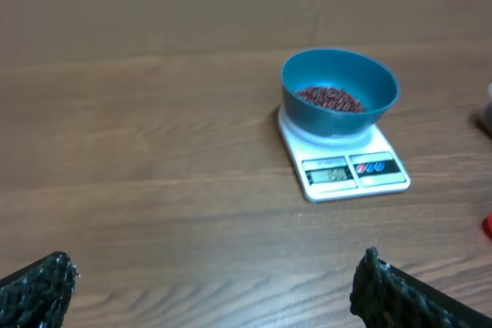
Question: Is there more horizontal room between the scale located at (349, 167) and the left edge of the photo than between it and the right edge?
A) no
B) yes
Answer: B

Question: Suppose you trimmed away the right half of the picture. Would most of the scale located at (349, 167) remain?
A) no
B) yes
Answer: A

